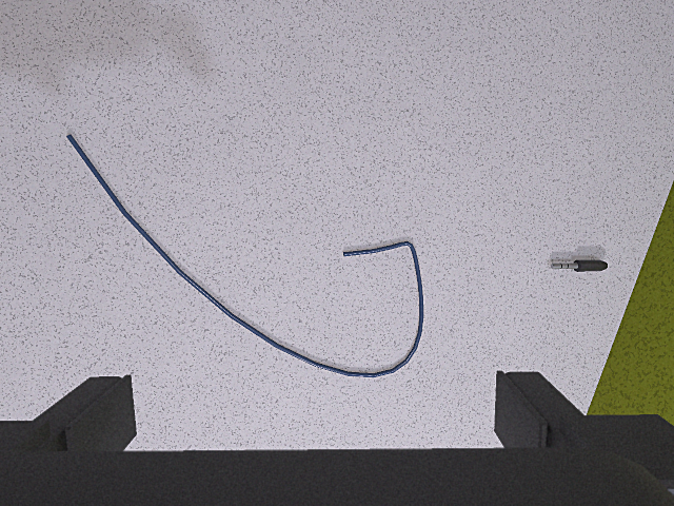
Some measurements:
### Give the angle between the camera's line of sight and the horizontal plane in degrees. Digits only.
80

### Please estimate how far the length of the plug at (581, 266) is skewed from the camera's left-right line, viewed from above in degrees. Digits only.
0

